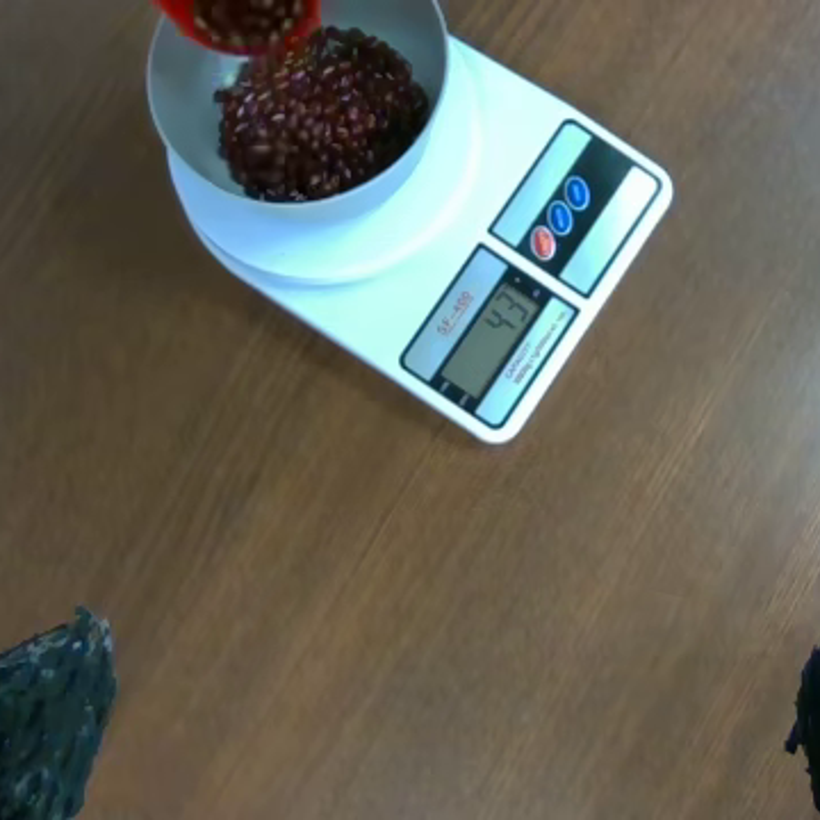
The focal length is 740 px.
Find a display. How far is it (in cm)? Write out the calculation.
Pixel: (504, 320)
Endpoints: (459, 385), (522, 293)
Size in the image = sqrt((522 - 459)^2 + (385 - 293)^2) = 112 px
Actual size: about 5.1 cm
Distance = focal length * actual size / size in the image = 740 * 5.1 / 112 = 33.7 cm
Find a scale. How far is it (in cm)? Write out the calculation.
Pixel: (454, 283)
Endpoints: (319, 332), (497, 65)
Size in the image = sqrt((497 - 319)^2 + (332 - 65)^2) = 321 px
Actual size: about 15.3 cm
Distance = focal length * actual size / size in the image = 740 * 15.3 / 321 = 35.3 cm
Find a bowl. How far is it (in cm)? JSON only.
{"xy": [190, 69], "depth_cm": 31.1}
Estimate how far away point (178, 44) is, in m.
0.303
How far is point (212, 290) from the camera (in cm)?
36.7
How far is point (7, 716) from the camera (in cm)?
7.4
